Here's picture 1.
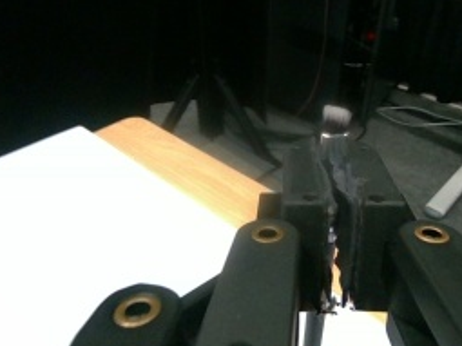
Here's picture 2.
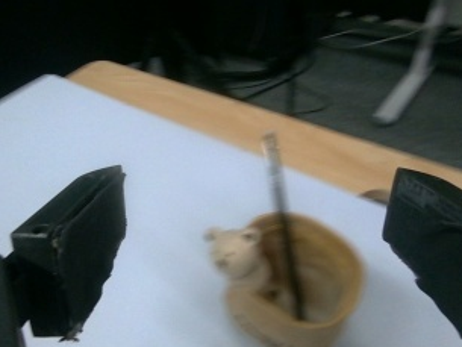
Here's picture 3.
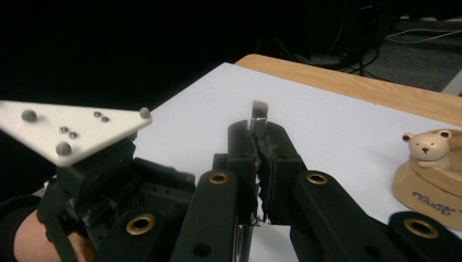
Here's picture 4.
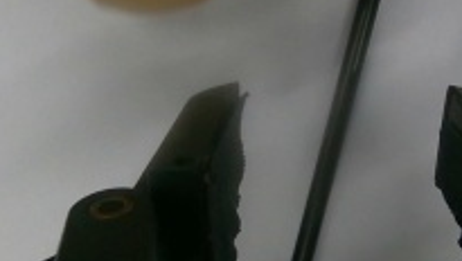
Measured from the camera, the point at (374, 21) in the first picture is 155.3 cm away.
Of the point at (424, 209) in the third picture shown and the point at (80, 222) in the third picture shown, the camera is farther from the point at (424, 209) in the third picture shown.
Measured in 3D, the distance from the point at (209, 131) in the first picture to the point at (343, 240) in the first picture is 165.8 cm.
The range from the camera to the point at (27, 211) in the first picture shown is 50.2 cm.
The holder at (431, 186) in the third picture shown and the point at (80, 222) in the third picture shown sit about 29.7 cm from each other.
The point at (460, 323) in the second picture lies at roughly 6.9 cm from the camera.
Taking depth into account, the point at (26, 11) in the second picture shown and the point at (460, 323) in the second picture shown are 129.5 cm apart.
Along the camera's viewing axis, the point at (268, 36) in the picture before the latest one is 151.9 cm out.
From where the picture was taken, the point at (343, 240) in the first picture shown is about 8.2 cm away.
